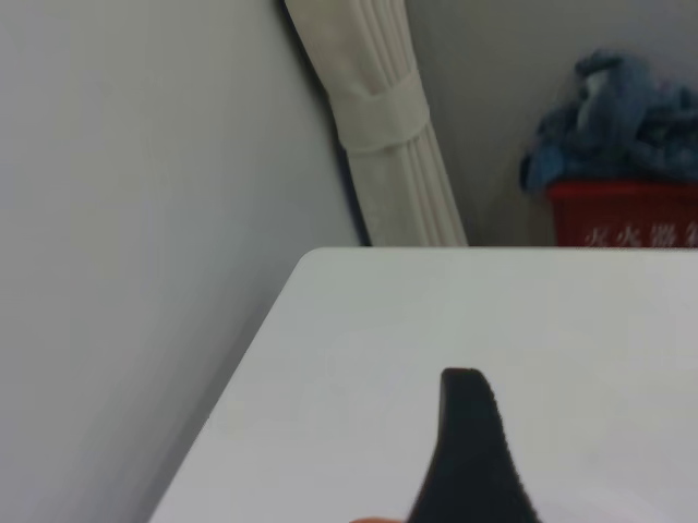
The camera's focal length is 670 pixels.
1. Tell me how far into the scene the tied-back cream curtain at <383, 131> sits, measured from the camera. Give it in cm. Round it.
97 centimeters.
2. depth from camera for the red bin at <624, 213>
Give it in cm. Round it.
108 centimeters.
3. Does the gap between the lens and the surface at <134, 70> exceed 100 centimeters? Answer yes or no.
No.
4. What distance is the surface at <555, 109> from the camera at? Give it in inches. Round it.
43 inches.
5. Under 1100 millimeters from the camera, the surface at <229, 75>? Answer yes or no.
Yes.
